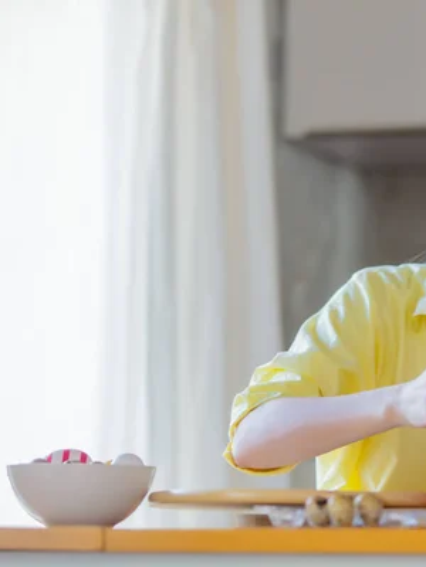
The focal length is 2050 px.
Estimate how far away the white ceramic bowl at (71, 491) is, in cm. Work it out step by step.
Endpoints: (8, 478), (153, 480)
True span ≈ 16.4 cm
Apparent span = sqrt((153 - 8)^2 + (480 - 478)^2) = 145 px
Distance from the camera = focal length * true span / apparent span = 2050 * 16.4 / 145 = 231.9 cm
